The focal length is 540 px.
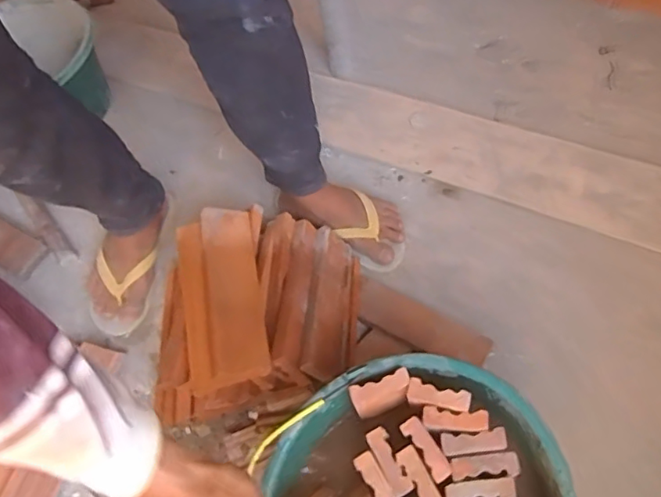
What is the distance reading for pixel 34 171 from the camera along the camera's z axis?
0.68 m

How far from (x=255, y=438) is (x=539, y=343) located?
0.42 m

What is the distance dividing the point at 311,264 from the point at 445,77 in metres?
0.46

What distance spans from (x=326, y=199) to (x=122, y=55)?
1.834ft

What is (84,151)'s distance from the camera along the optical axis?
721mm

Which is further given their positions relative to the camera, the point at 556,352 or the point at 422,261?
the point at 422,261

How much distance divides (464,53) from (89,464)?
0.89m

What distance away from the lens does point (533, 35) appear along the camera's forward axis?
3.235ft

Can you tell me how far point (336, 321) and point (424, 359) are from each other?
17.8cm

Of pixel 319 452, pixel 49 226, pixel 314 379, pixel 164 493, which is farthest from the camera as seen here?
pixel 49 226

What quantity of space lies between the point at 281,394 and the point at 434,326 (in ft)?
0.75

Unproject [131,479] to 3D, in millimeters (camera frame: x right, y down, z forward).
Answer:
(-136, 158, 417)

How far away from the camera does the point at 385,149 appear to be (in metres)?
0.94

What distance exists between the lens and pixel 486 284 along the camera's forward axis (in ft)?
2.72

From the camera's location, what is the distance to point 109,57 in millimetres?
1090

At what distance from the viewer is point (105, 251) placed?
92.0 cm

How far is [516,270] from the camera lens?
83.0cm

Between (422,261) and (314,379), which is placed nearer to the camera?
(314,379)

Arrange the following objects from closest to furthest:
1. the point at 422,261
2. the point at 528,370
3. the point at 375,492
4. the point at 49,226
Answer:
the point at 375,492
the point at 528,370
the point at 422,261
the point at 49,226

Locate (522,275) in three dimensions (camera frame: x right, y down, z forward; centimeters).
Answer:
(30.4, 4.2, 82.5)

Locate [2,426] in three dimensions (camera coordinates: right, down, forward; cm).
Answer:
(-19.0, 10.2, 35.8)

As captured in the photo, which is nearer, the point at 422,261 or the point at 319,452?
the point at 319,452

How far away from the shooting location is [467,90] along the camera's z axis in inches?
37.71
